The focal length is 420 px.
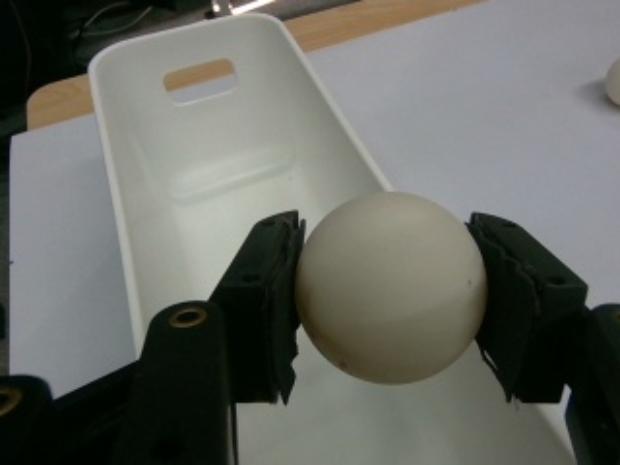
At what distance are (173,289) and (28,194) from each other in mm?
167

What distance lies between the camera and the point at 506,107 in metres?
0.311

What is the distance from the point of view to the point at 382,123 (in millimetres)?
313

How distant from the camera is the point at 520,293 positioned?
74 millimetres

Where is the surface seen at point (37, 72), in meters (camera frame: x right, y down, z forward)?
(-0.835, -0.493, 1.361)

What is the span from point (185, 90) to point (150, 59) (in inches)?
5.04

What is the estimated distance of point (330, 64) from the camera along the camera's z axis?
1.189 ft

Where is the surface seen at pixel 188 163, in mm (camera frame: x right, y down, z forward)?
(-78, -45, 281)

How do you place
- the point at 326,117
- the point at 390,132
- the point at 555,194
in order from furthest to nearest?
the point at 390,132 > the point at 555,194 > the point at 326,117

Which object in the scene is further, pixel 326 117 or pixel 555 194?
pixel 555 194

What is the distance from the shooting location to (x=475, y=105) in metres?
0.315

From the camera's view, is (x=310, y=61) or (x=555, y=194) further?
(x=310, y=61)

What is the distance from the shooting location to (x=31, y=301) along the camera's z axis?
253mm

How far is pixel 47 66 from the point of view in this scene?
4.486 ft

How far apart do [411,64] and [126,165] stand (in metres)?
0.254

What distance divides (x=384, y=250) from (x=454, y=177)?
21.4 centimetres

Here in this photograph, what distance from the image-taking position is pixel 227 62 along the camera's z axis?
0.403 metres

